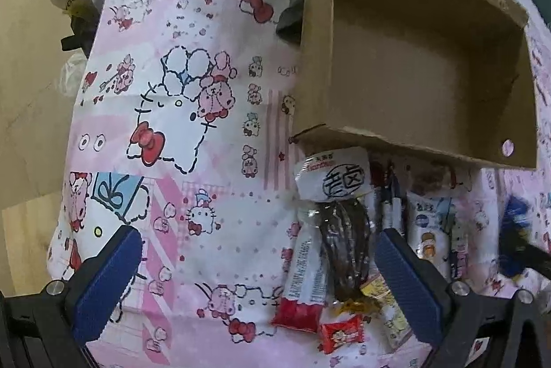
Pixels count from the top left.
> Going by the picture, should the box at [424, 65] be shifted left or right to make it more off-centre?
Right
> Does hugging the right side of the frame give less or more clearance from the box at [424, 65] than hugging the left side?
Less
